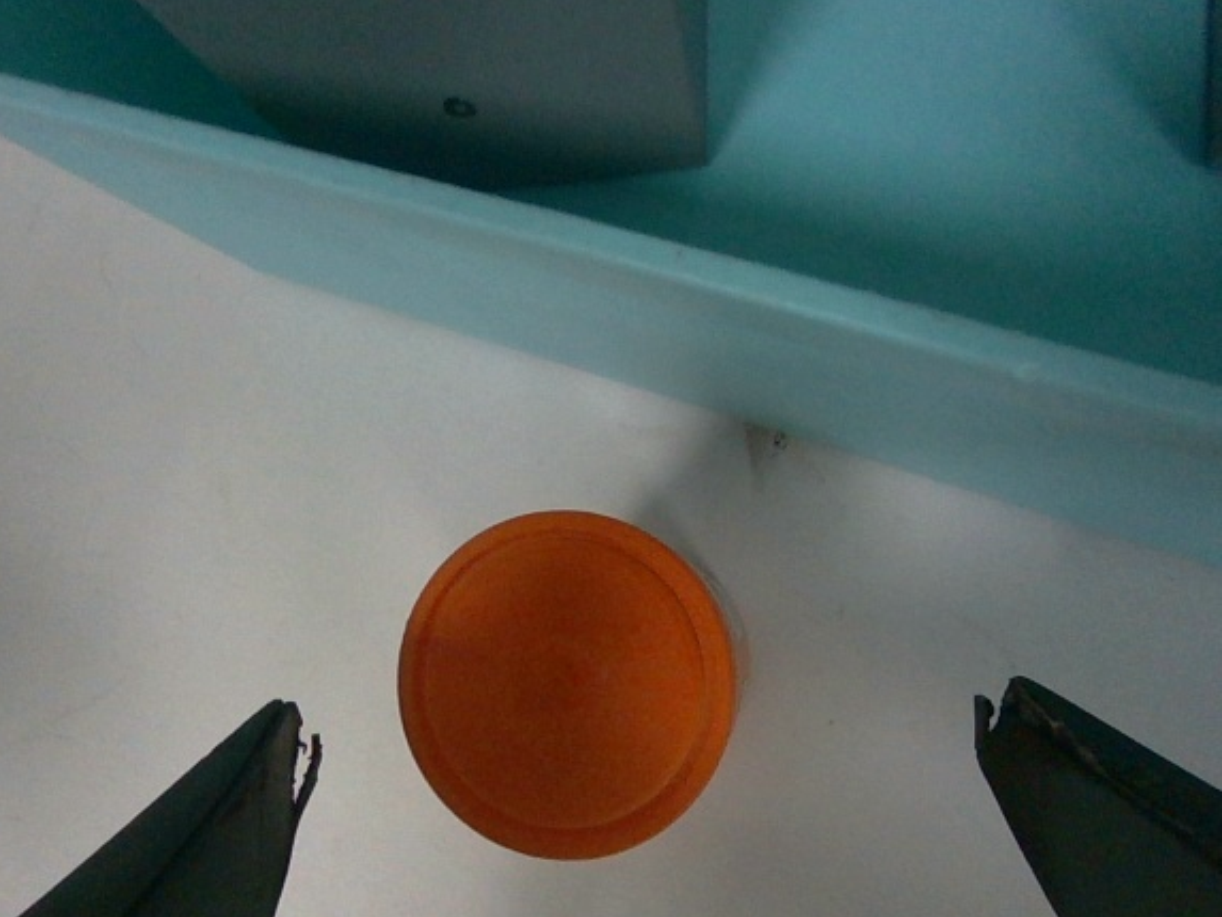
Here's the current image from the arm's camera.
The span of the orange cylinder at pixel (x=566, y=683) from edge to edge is 1.8 inches.
